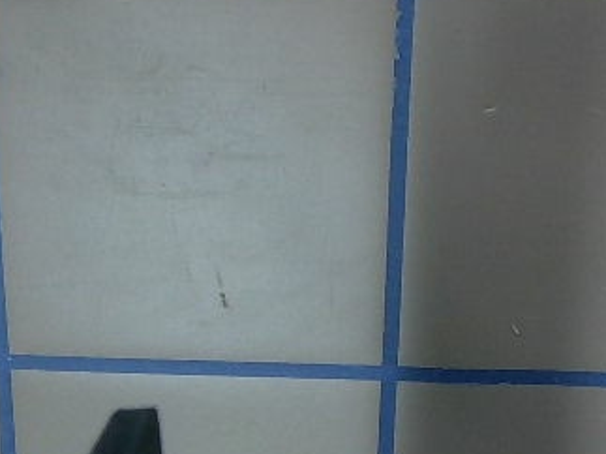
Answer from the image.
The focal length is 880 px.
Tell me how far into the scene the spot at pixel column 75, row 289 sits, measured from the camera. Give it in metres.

0.540 meters

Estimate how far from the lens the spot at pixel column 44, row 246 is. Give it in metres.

0.535 meters

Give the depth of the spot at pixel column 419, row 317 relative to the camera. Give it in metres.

0.528 meters

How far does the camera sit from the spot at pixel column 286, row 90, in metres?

0.499 meters

